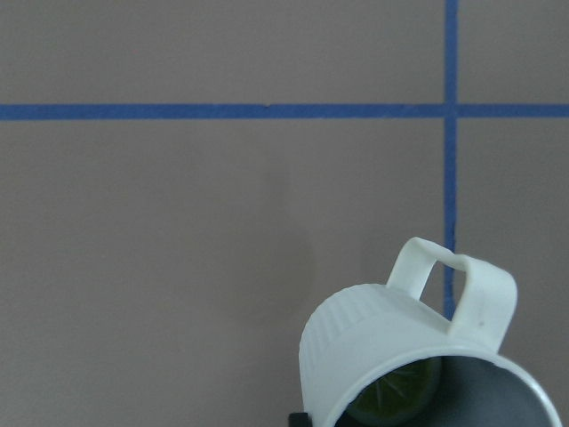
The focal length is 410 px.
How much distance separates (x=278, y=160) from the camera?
0.280 m

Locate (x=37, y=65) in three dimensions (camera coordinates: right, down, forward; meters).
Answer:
(-0.154, -0.094, 0.257)

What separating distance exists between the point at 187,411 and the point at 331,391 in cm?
17.8

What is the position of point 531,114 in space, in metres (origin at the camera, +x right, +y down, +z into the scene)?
(0.182, -0.075, 0.304)

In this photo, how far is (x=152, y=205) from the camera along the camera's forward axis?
0.271 metres

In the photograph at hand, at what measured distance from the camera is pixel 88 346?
270 mm

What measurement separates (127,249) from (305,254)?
0.118 meters

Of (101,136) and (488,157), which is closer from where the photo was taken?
(101,136)

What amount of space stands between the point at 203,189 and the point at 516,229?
0.231m

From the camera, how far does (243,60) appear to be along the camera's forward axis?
0.273 metres

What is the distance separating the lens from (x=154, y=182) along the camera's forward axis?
0.887ft

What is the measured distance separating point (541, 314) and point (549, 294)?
0.016 m

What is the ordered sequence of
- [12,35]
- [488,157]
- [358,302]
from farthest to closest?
[488,157]
[12,35]
[358,302]

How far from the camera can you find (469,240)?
0.303 metres

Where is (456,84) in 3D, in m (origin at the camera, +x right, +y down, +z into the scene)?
(0.122, -0.094, 0.295)

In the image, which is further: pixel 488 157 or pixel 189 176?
pixel 488 157

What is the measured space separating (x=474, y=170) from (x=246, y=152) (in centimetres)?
16.5

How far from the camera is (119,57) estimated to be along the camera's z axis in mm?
263

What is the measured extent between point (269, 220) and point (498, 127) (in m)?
0.180

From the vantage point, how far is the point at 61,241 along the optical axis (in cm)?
26.5

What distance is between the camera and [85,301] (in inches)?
10.58

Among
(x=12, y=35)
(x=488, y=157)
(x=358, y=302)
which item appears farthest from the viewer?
(x=488, y=157)

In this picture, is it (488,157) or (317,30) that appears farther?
(488,157)
